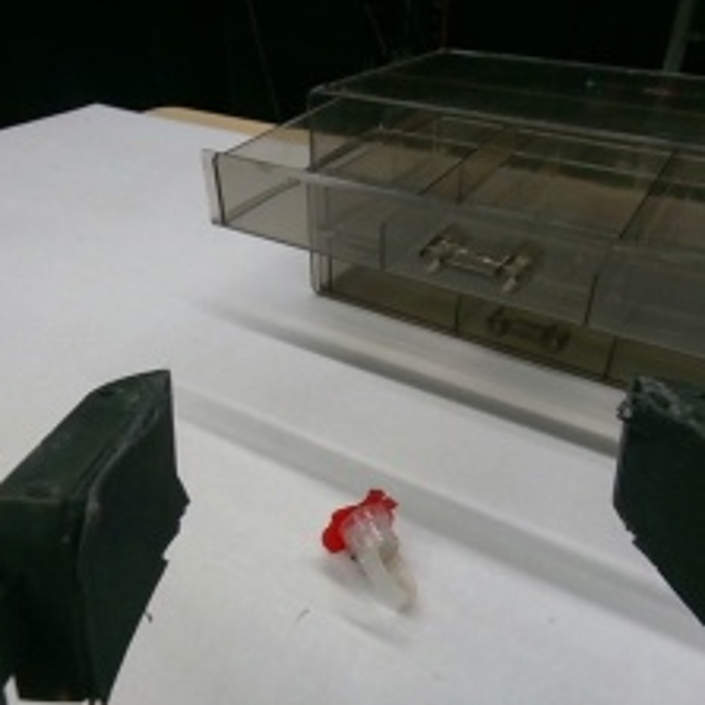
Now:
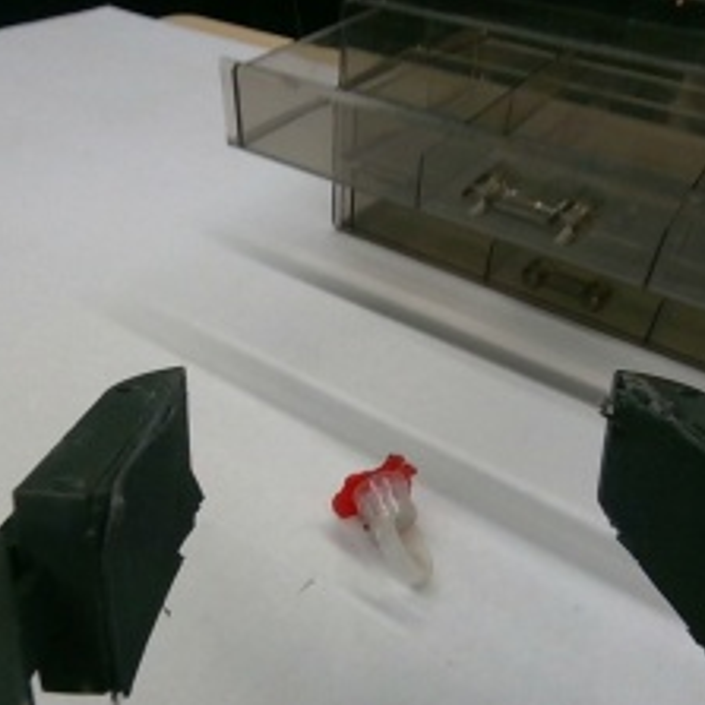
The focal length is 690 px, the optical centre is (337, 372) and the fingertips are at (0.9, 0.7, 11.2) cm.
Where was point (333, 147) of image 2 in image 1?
[308, 220]
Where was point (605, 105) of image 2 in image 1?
[549, 169]
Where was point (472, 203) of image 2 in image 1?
[428, 262]
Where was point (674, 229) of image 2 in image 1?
[608, 272]
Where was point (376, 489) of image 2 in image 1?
[360, 521]
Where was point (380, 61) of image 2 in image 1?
[346, 142]
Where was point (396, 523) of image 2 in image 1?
[380, 551]
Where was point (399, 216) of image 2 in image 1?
[375, 279]
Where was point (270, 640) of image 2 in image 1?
[269, 665]
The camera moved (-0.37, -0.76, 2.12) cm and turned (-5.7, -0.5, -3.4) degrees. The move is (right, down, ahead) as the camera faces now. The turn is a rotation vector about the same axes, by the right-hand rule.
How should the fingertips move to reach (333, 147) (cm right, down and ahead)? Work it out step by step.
Match in image 1: (308, 220)
Lens distortion: small
Corrected for the turn = (308, 220) rotated by (5.7, 0.5, 3.4) degrees = (325, 145)
Shift in x = 325 - 333 = -8 px, too small to triangulate
Depth ≈ 22.2 cm
Right of the camera = (x - centre x) × depth / focal length = (333 - 337) × 22.2 / 690 = -0.1 cm
Down from the camera = (y - centre y) × depth / focal length = (147 - 372) × 22.2 / 690 = -7.2 cm
Offset = (right, down, depth) - fingertips = (-0.1, -7.2, 22.2) - (0.9, 0.7, 11.2) = (-1.0, -7.9, 11.0) cm
Between the fingers? no
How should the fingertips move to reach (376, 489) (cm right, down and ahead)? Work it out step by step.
Match in image 1: (360, 521)
Lens distortion: small
Corrected for the turn = (360, 521) rotated by (5.7, 0.5, 3.4) degrees = (359, 452)
Shift in y = 452 - 489 = -37 px
Pixels from centre = 452 - 372 = 80 px
Depth = (focal length × move down - pixels from centre × move ahead) / shift = (690 × (-0.76) - 80 × 2.12) / (-37) = (-524.4 - 169.6) / (-37) = -694 / (-37) = 18.8 cm
Right of the camera = (x - centre x) × depth / focal length = (376 - 337) × 18.8 / 690 = 1.1 cm
Down from the camera = (y - centre y) × depth / focal length = (489 - 372) × 18.8 / 690 = 3.2 cm
Offset = (right, down, depth) - fingertips = (1.1, 3.2, 18.8) - (0.9, 0.7, 11.2) = (0.2, 2.5, 7.6) cm
Between the fingers? no
